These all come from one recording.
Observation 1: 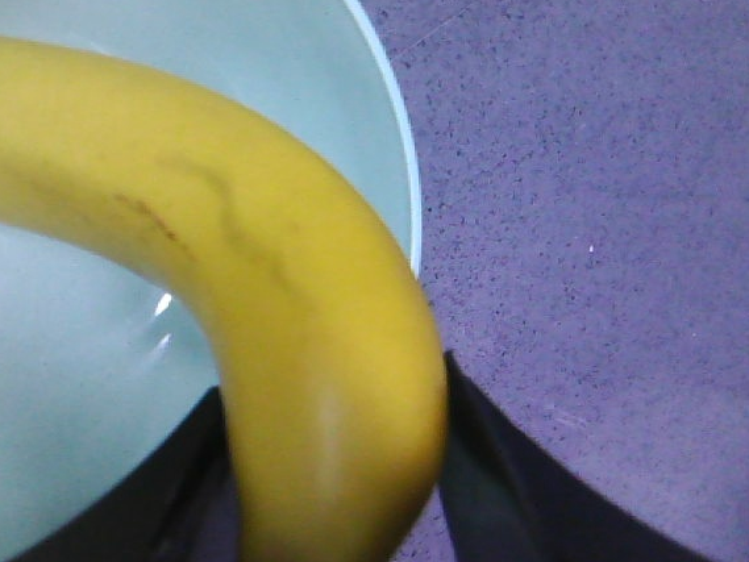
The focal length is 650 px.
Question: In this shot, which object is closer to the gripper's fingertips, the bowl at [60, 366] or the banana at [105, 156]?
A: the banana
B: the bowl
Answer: A

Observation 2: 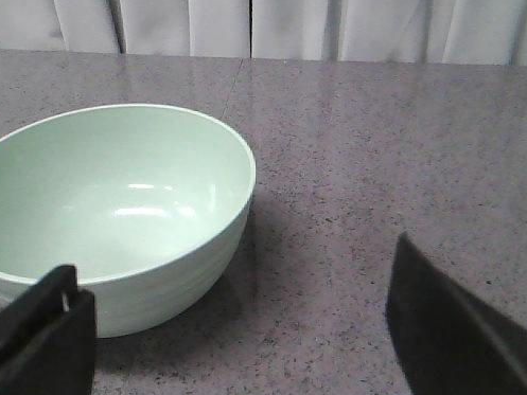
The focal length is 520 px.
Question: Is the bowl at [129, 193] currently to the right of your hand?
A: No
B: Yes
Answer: A

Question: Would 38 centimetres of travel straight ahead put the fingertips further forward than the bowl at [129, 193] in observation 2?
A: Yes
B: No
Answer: A

